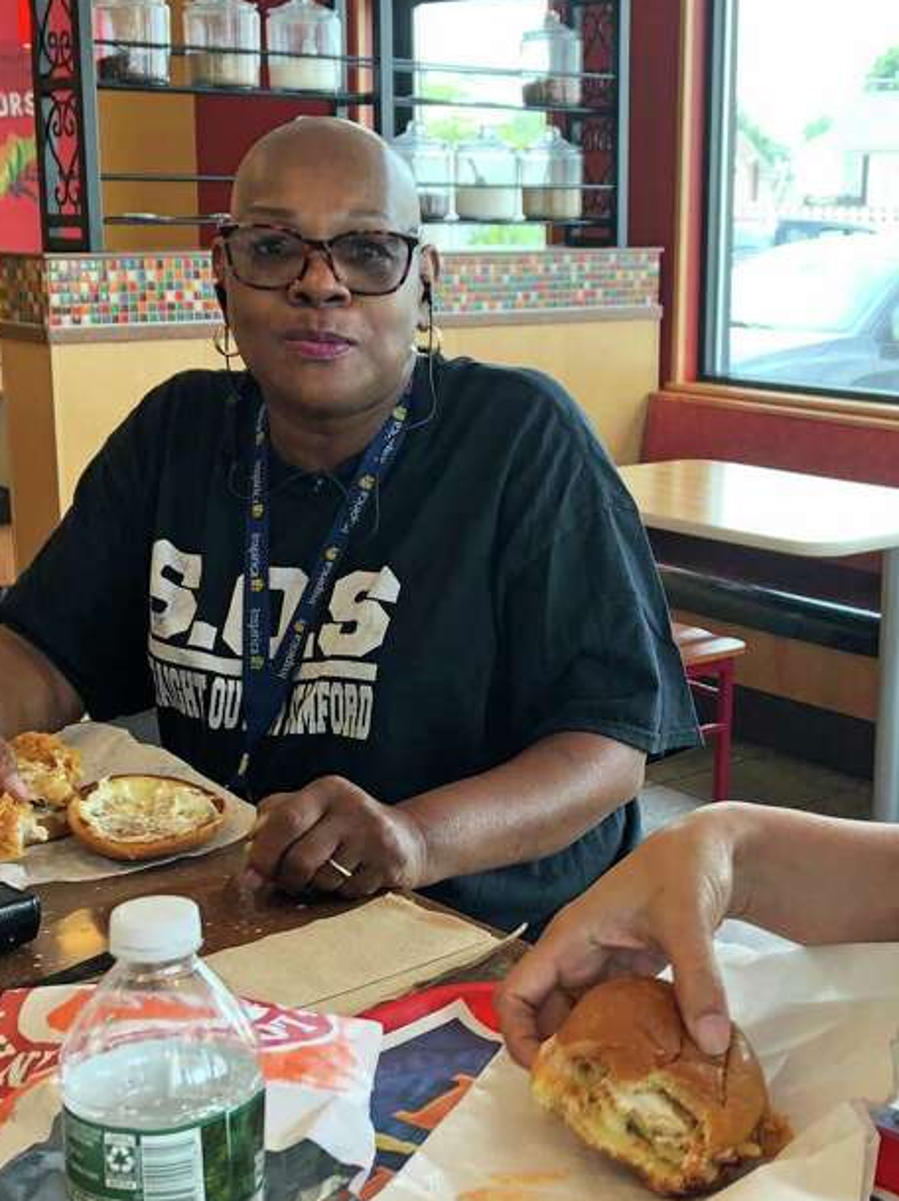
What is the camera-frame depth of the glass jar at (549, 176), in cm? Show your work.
Edge pixels: (553, 128), (553, 223)
True size across the view ≈ 30.8 cm
Apparent size = 223 - 128 = 95 px
Focal length ≈ 1790 px
Depth = focal length * true size / apparent size = 1790 * 30.8 / 95 = 580.3 cm
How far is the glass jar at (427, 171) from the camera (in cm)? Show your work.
Edge pixels: (410, 121), (450, 218)
True size across the view ≈ 32.8 cm
Apparent size = sqrt((450 - 410)^2 + (218 - 121)^2) = 105 px
Depth = focal length * true size / apparent size = 1790 * 32.8 / 105 = 559.2 cm
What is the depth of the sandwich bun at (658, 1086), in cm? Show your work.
Edge pixels: (569, 1009), (769, 1159)
True size across the view ≈ 14.5 cm
Apparent size = sqrt((769 - 569)^2 + (1159 - 1009)^2) = 250 px
Depth = focal length * true size / apparent size = 1790 * 14.5 / 250 = 103.8 cm
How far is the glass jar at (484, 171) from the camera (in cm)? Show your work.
Edge pixels: (489, 132), (489, 222)
True size across the view ≈ 28.6 cm
Apparent size = 222 - 132 = 90 px
Depth = focal length * true size / apparent size = 1790 * 28.6 / 90 = 568.8 cm
